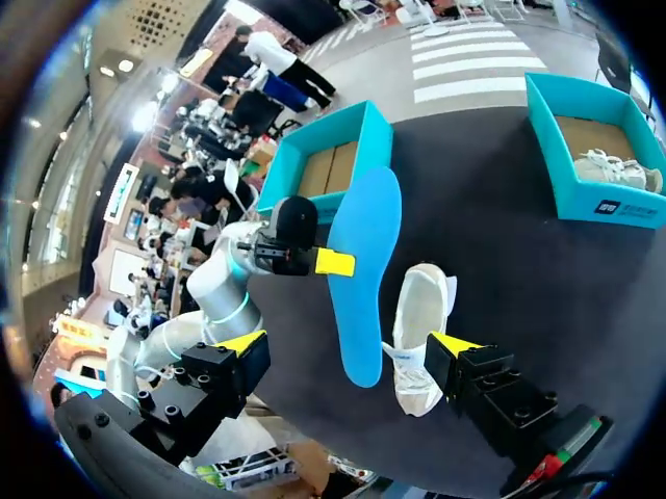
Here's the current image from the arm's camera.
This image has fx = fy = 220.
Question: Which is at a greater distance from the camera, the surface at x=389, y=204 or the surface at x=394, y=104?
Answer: surface at x=394, y=104

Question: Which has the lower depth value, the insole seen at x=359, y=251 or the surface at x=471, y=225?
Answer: insole seen at x=359, y=251

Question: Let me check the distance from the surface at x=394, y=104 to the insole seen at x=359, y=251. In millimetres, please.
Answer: 2074

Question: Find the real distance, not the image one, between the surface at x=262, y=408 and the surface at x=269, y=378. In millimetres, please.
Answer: 596

